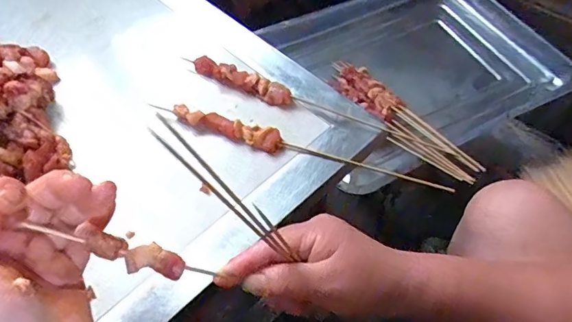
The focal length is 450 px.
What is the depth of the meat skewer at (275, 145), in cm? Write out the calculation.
Edge pixels: (180, 120), (448, 187)
Real size ≈ 24.8 cm
Size in the image = √((448 - 180)² + (187 - 120)²) = 276 px
Depth = focal length × real size / size in the image = 450 × 24.8 / 276 = 40.4 cm
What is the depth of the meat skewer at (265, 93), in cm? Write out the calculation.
Edge pixels: (203, 55), (450, 154)
Real size ≈ 25.4 cm
Size in the image = √((450 - 203)² + (154 - 55)²) = 266 px
Depth = focal length × real size / size in the image = 450 × 25.4 / 266 = 43.0 cm
